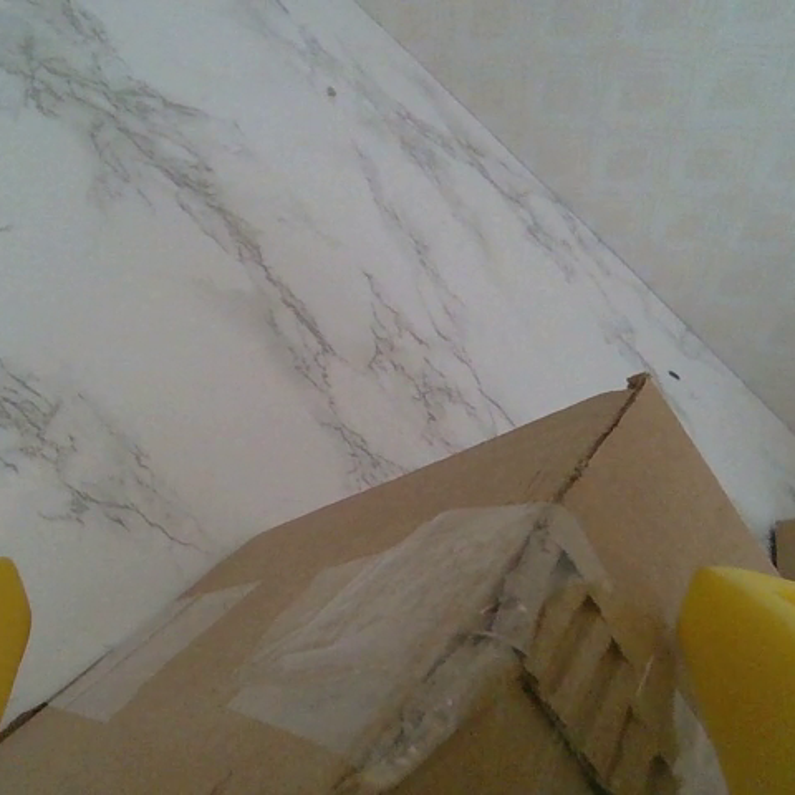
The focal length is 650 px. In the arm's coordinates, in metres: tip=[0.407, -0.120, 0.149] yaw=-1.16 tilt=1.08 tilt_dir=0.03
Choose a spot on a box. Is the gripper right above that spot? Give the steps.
Box: at (146, 724)
Spot straight below the gripper: (352, 596)
Error right in the picture ≈ -0.015 m
Error up in the picture ≈ -0.019 m
Picture right, in the arm's axes = (cos(yaw), sin(yaw)) = (cos(-1.16), sin(-1.16)) = (0.399, -0.917)
Picture up, in the arm's axes = (-sin(yaw), cos(yaw)) = (0.917, 0.399)
Move = error right × picture right + error up × picture up = -0.015 × (0.399, -0.917) + (-0.019) × (0.917, 0.399) = (-0.023, 0.006) m
Target = tip + move = (0.407, -0.120) + (-0.023, 0.006) = (0.384, -0.114) m
Distance to move = √((-0.023)² + 0.006²) = 0.024 m
Lined up (within 0.02 m)? 0.024 ≥ 0.02, so no
